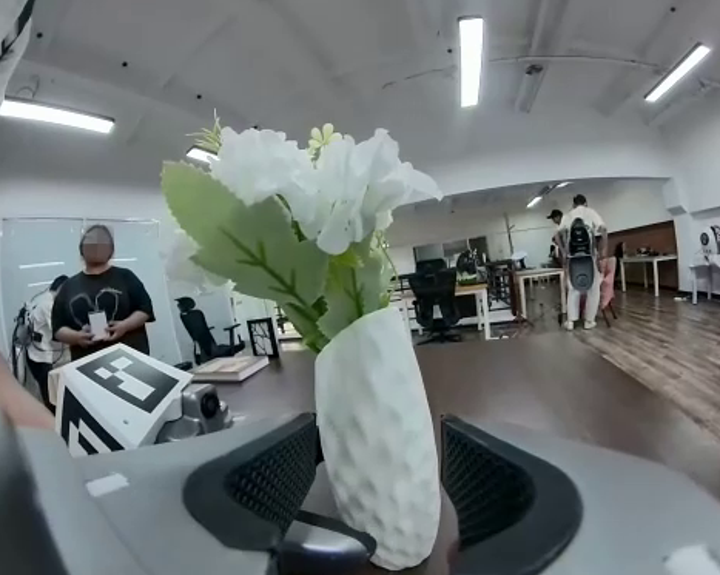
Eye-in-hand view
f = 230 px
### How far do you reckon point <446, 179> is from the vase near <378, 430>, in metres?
3.932

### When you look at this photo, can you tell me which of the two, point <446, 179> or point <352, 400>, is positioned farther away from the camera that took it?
point <446, 179>

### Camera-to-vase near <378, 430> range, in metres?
0.105

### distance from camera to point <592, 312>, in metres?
2.051

